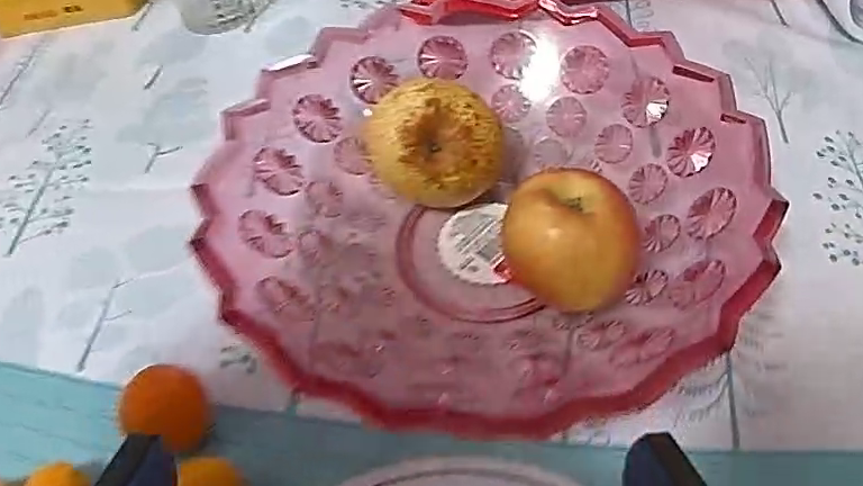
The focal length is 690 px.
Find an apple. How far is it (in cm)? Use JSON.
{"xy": [568, 224], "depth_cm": 28.6}
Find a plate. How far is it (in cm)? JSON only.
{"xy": [330, 275], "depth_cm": 33.5}
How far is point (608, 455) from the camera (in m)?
0.283
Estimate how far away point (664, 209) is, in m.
0.329
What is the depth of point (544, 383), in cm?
26.2
